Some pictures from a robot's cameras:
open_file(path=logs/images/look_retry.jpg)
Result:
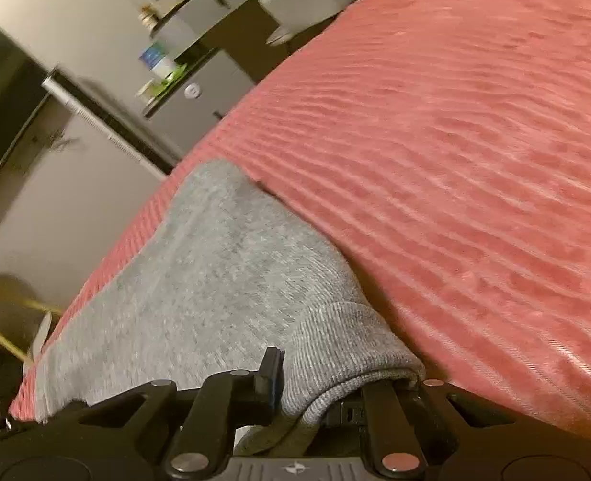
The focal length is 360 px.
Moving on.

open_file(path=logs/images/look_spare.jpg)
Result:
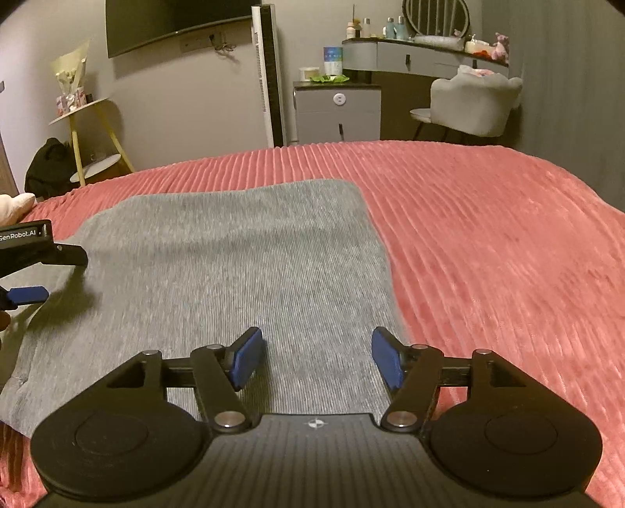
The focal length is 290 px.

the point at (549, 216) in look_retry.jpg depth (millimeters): 143
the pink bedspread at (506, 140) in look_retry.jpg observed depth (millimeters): 184
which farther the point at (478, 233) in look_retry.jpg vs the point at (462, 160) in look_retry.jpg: point at (462, 160) in look_retry.jpg
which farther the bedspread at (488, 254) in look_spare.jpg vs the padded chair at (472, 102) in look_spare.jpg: padded chair
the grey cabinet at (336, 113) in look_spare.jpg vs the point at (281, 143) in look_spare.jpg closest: grey cabinet at (336, 113) in look_spare.jpg
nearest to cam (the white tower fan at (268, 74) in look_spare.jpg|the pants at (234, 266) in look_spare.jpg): pants
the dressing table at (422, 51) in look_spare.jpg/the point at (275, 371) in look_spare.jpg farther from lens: dressing table at (422, 51) in look_spare.jpg
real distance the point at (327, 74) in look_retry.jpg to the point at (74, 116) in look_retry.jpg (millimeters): 1614
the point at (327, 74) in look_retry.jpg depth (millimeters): 403
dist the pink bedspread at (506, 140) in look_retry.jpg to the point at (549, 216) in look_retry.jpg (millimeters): 63
